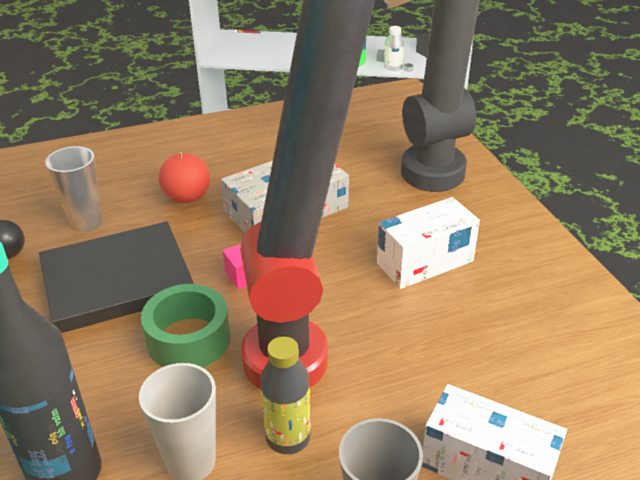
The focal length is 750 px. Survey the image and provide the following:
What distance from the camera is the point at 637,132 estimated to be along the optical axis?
2.867 metres

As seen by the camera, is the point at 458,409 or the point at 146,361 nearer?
the point at 458,409

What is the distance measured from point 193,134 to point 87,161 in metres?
0.277

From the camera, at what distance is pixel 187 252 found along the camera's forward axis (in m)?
1.081

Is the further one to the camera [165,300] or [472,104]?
[472,104]

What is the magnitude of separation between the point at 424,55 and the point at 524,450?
158.4 centimetres

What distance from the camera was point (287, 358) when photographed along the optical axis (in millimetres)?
732

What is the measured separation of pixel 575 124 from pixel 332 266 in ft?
7.082

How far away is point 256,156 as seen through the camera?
4.205 feet

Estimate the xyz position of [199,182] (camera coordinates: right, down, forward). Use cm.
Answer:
(-18.2, -8.7, 114.0)

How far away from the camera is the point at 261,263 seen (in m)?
0.778

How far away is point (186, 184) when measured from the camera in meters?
1.131

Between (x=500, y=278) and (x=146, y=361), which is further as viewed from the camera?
(x=500, y=278)

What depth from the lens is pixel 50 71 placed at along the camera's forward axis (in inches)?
130.96

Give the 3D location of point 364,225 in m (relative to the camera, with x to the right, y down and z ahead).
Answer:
(0.067, -0.022, 1.127)

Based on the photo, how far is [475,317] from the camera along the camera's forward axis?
3.189ft

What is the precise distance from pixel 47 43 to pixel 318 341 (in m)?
3.142
